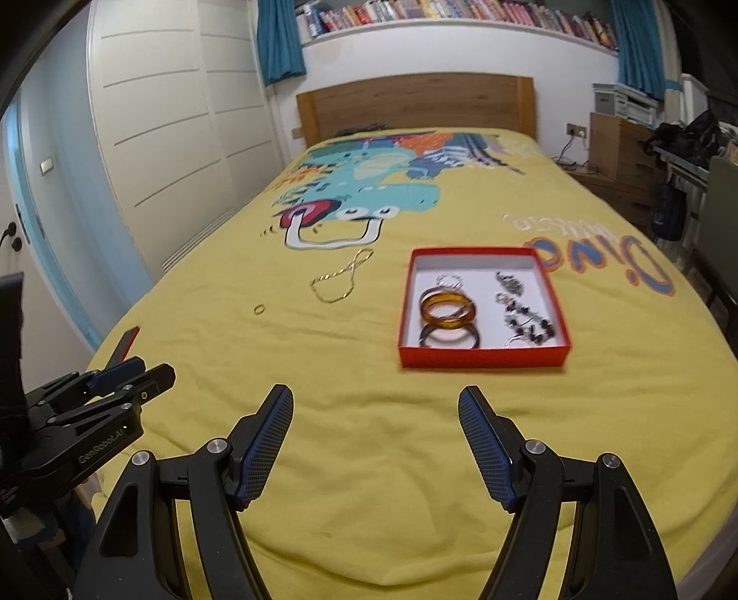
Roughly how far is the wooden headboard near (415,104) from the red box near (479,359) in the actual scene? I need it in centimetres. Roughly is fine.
Somewhere around 179 centimetres.
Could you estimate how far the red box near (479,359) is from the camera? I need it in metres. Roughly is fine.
0.30 metres from the camera.
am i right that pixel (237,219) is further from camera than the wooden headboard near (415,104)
no
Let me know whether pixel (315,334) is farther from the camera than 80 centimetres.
no
